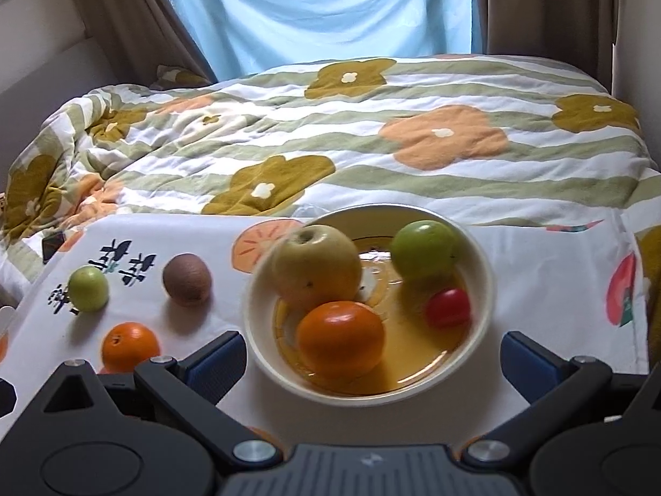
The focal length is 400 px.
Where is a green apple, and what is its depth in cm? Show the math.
Location: (316, 267)
Edges: (271, 277), (358, 255)
Size in pixels = sqrt((358 - 271)^2 + (277 - 255)^2) = 90 px
Actual size: about 7.1 cm
Distance from the camera = focal length * actual size / size in pixels = 400 * 7.1 / 90 = 31.6 cm
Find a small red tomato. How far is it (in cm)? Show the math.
Location: (446, 309)
Edges: (424, 312), (469, 304)
Size in pixels = sqrt((469 - 424)^2 + (312 - 304)^2) = 46 px
Actual size: about 3.4 cm
Distance from the camera = focal length * actual size / size in pixels = 400 * 3.4 / 46 = 29.6 cm
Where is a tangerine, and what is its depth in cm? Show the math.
Location: (342, 335)
Edges: (296, 340), (384, 340)
Size in pixels = 384 - 296 = 88 px
Actual size: about 6.1 cm
Distance from the camera = focal length * actual size / size in pixels = 400 * 6.1 / 88 = 27.7 cm
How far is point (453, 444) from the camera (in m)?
0.237
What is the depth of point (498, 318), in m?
0.304
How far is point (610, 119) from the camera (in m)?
0.781
